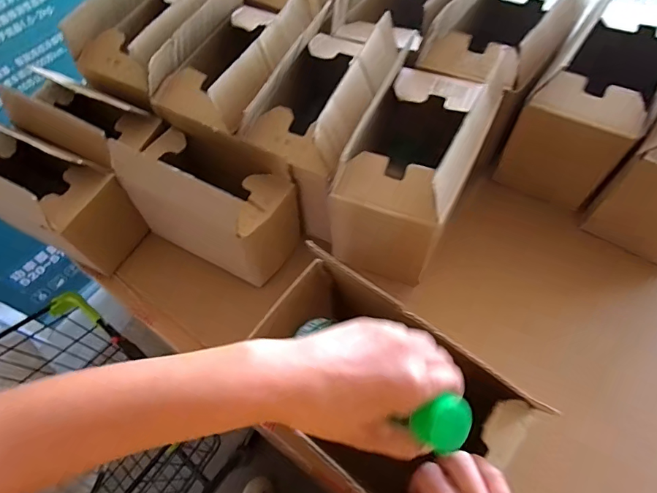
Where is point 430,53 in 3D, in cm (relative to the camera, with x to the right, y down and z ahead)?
(13.7, -26.2, 58.0)

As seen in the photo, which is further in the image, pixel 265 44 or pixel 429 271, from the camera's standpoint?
pixel 429 271

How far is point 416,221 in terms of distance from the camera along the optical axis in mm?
464

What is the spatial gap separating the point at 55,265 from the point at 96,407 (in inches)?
44.06

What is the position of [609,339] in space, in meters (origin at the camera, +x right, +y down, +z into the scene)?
(0.396, 0.130, 0.617)

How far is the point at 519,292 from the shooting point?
702 millimetres

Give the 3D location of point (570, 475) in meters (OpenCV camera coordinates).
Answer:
(0.354, 0.336, 0.640)

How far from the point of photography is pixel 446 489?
0.887ft

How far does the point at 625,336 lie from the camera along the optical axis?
606 mm

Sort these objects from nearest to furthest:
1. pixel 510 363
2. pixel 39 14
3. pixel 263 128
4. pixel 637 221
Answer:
pixel 263 128 < pixel 637 221 < pixel 510 363 < pixel 39 14

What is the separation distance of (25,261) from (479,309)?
1.113 metres

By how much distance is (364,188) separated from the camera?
472 mm

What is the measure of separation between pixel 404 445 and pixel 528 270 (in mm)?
517

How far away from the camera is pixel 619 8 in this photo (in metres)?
1.978

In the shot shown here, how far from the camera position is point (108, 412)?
0.240 meters

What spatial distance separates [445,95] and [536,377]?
44.7cm

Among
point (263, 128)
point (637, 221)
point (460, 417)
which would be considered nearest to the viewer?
point (460, 417)

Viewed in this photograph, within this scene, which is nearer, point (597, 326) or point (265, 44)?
point (265, 44)

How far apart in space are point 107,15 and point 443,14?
1.507 feet

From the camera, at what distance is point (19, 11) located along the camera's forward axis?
2.504ft

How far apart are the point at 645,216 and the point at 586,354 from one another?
0.685ft

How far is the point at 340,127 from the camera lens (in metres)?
0.482

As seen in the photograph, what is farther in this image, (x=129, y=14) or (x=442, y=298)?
(x=442, y=298)
